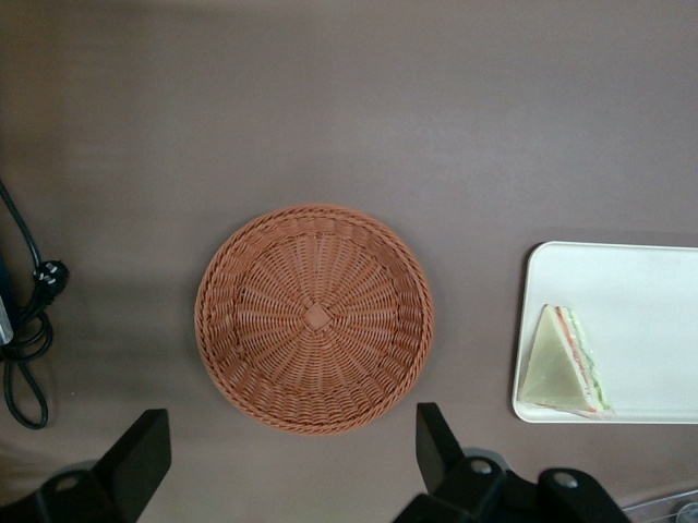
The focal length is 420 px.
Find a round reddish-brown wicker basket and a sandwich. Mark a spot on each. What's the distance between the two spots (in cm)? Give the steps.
Round reddish-brown wicker basket: at (316, 311), depth ≈ 56.5 cm
Sandwich: at (561, 380), depth ≈ 60.1 cm
Offset in the image plane ≈ 36.1 cm
Depth offset = 60.1 − 56.5 = 3.6 cm
Total distance = √(offset in the image plane² + depth offset²) = √(36.1² + 3.6²) = 36.3 cm
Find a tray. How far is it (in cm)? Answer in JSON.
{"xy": [634, 293], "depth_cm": 60.5}
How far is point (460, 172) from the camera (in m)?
0.566
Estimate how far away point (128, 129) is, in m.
0.529
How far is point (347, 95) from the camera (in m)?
0.542
